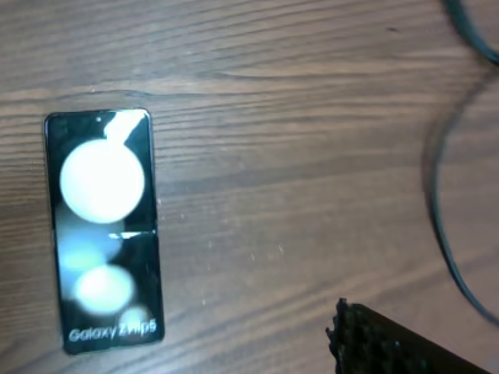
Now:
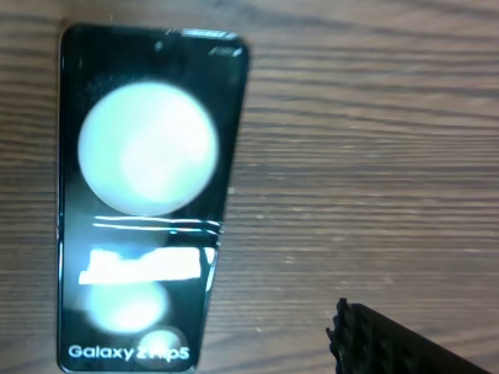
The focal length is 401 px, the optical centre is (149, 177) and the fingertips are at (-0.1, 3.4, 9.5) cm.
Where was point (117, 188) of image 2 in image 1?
[87, 207]
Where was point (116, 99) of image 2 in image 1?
[78, 151]
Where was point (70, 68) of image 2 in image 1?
[51, 138]
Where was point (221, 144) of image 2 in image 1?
[145, 172]
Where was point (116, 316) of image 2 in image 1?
[99, 302]
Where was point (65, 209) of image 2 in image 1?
[56, 227]
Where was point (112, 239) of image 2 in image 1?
[89, 244]
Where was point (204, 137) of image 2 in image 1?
[135, 168]
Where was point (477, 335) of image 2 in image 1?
[357, 282]
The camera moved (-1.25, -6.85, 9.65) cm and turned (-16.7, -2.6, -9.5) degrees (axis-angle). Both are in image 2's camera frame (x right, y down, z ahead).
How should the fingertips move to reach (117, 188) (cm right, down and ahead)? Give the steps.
In image 1: (87, 207)
Lens distortion: small
Corrected for the turn = (87, 207) rotated by (16.7, 2.6, 9.5) degrees = (110, 80)
Parallax in y = 80 - 188 = -108 px
Pixels from centre = 80 - 177 = -97 px
Depth = (focal length × move down - pixels from centre × move ahead) / parallax = (401 × (-6.85) - (-97) × 9.65) / (-108) = (-2746.85 - (-936.05)) / (-108) = -1810.8 / (-108) = 16.8 cm
Right of the camera = (x - centre x) × depth / focal length = (117 - 149) × 16.8 / 401 = -1.3 cm
Down from the camera = (y - centre y) × depth / focal length = (188 - 177) × 16.8 / 401 = 0.5 cm
Offset = (right, down, depth) - fingertips = (-1.3, 0.5, 16.8) - (-0.1, 3.4, 9.5) = (-1.2, -2.9, 7.3) cm
If I closed now, would that point be between the fingertips? no
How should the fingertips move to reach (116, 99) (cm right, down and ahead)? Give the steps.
In image 1: (78, 151)
Lens distortion: small
Corrected for the turn = (78, 151) rotated by (16.7, 2.6, 9.5) degrees = (108, 18)
Parallax in y = 18 - 99 = -81 px
Pixels from centre = 18 - 177 = -159 px
Depth = (focal length × move down - pixels from centre × move ahead) / parallax = (401 × (-6.85) - (-159) × 9.65) / (-81) = (-2746.85 - (-1534.35)) / (-81) = -1212.5 / (-81) = 15.0 cm
Right of the camera = (x - centre x) × depth / focal length = (116 - 149) × 15.0 / 401 = -1.2 cm
Down from the camera = (y - centre y) × depth / focal length = (99 - 177) × 15.0 / 401 = -2.9 cm
Offset = (right, down, depth) - fingertips = (-1.2, -2.9, 15.0) - (-0.1, 3.4, 9.5) = (-1.1, -6.3, 5.5) cm
If I closed now, would that point be between the fingertips? no
